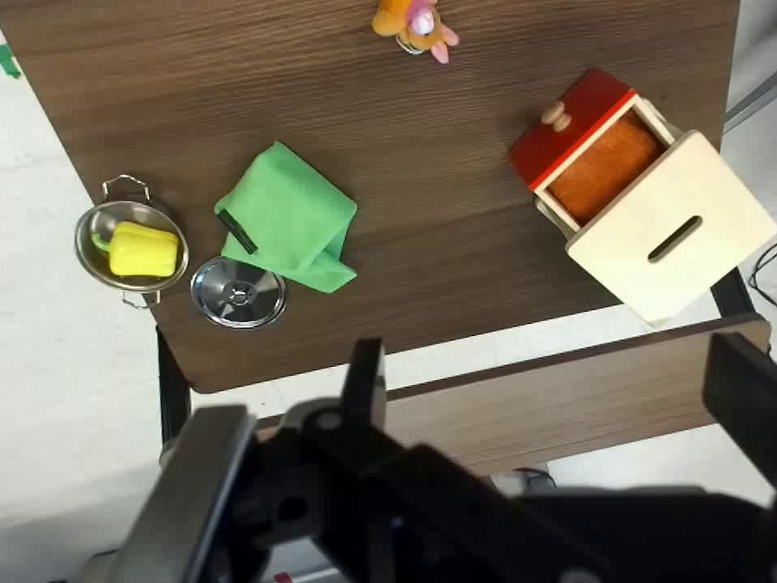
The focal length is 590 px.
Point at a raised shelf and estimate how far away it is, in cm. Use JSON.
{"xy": [536, 412], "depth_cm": 72.1}
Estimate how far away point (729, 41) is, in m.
0.558
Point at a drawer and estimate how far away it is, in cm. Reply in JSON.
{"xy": [586, 125], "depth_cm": 50.3}
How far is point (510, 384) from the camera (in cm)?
68.9
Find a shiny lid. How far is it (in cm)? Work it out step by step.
Position in the image: (239, 293)
Edges: (191, 282), (283, 309)
Span in the image = sqrt((283 - 191)^2 + (309 - 282)^2) = 96 px
True span: about 9.7 cm
Depth = focal length * true span / span in the image = 590 * 9.7 / 96 = 59.6 cm
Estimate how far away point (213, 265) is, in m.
0.610
